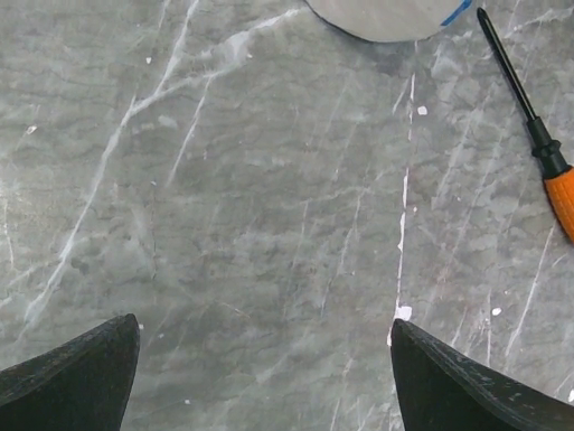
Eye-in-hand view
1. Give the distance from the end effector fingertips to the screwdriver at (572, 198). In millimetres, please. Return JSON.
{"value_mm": 280}
